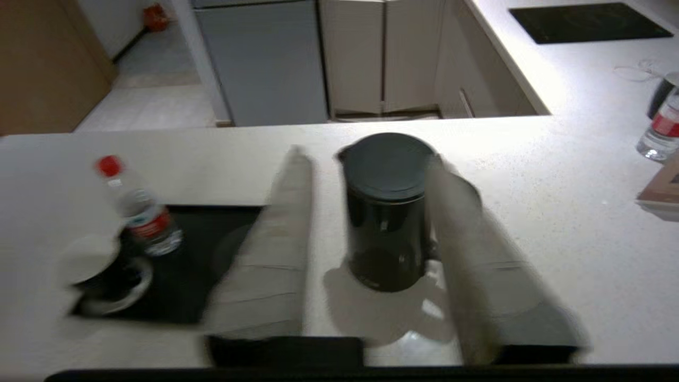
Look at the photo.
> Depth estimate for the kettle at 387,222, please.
41.5 centimetres.
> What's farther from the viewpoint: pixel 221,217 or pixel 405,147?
Pixel 221,217.
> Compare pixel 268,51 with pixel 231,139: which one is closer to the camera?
Pixel 231,139.
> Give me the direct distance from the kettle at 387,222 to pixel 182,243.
42.9 centimetres.
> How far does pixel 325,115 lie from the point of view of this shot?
214.2 centimetres.
